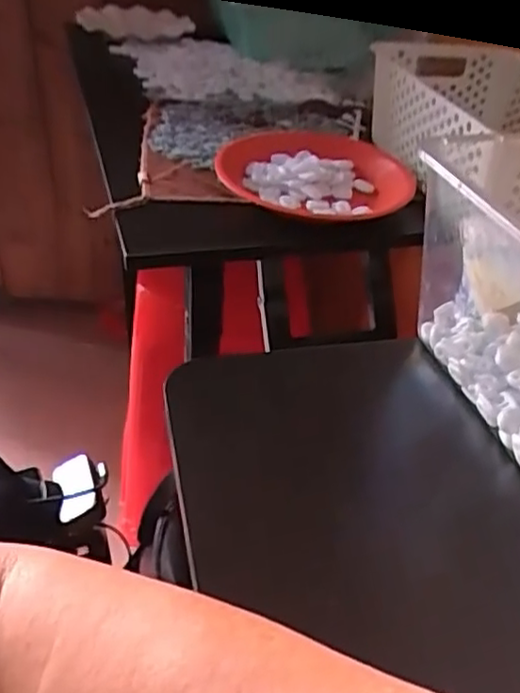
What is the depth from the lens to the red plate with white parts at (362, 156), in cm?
67.9
